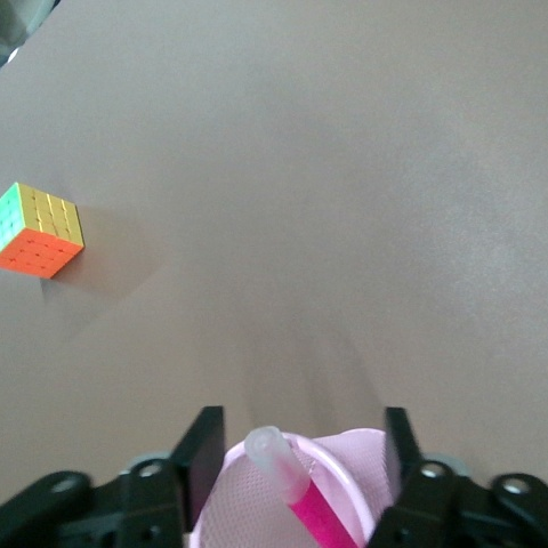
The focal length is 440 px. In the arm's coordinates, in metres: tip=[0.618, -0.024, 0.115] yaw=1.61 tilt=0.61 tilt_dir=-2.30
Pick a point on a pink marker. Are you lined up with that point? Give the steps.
Pink marker: pixel (265, 444)
Going straight down, the gripper lands at: (303, 446)
Error right in the image ≈ -0.002 m
Error up in the image ≈ 0.001 m
Image right, in the arm's axes = (cos(yaw), sin(yaw)) = (cos(1.61), sin(1.61)) = (-0.039, 0.999)
Image up, in the arm's axes = (-sin(yaw), cos(yaw)) = (-0.999, -0.039)
Move = error right × image right + error up × image up = -0.002 × (-0.039, 0.999) + 0.001 × (-0.999, -0.039) = (-0.001, -0.002) m
Target = tip + move = (0.618, -0.024) + (-0.001, -0.002) = (0.617, -0.026) m
Length of the move = √((-0.001)² + (-0.002)²) = 0.002 m
Lined up (within 0.02 m)? 0.002 < 0.02, so yes
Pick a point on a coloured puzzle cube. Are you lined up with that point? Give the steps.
Coloured puzzle cube: pixel (32, 233)
Going straight down, the gripper lands at: (303, 446)
Error right in the image ≈ -0.313 m
Error up in the image ≈ 0.176 m
Image right, in the arm's axes = (cos(yaw), sin(yaw)) = (cos(1.61), sin(1.61)) = (-0.039, 0.999)
Image up, in the arm's axes = (-sin(yaw), cos(yaw)) = (-0.999, -0.039)
Move = error right × image right + error up × image up = -0.313 × (-0.039, 0.999) + 0.176 × (-0.999, -0.039) = (-0.164, -0.320) m
Target = tip + move = (0.618, -0.024) + (-0.164, -0.320) = (0.454, -0.344) m
Length of the move = √((-0.164)² + (-0.320)²) = 0.360 m
Lined up (within 0.02 m)? 0.360 ≥ 0.02, so no
